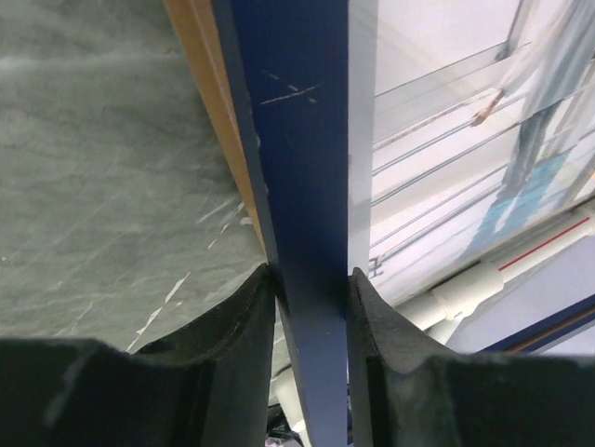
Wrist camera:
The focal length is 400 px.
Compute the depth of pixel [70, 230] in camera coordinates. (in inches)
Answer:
The depth is 5.5 inches.
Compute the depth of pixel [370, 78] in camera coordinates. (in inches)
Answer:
The depth is 5.5 inches.
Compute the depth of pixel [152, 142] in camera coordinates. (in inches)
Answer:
The depth is 5.0 inches.
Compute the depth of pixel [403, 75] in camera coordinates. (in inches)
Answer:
The depth is 5.7 inches.
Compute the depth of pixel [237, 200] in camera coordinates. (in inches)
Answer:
The depth is 6.5 inches.
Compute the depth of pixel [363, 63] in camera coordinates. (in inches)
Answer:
The depth is 5.3 inches.
